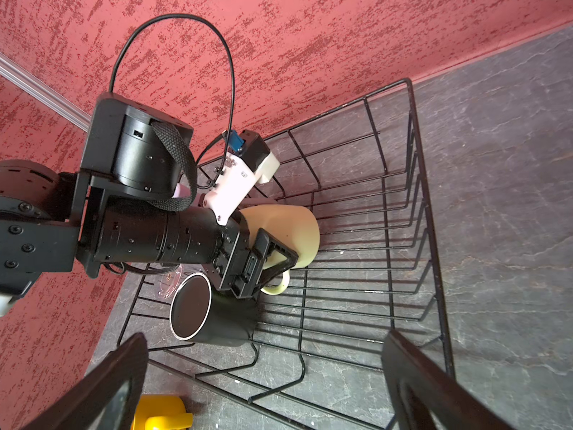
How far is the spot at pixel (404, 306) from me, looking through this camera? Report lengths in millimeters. 302 millimeters
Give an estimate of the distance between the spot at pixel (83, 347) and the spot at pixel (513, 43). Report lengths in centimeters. 109.8 centimeters
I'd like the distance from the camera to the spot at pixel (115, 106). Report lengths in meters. 0.150 meters
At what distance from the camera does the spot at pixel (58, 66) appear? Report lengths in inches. 20.4 inches
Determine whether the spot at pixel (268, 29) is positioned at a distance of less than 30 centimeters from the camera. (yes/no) No
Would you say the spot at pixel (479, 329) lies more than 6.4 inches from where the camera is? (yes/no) Yes
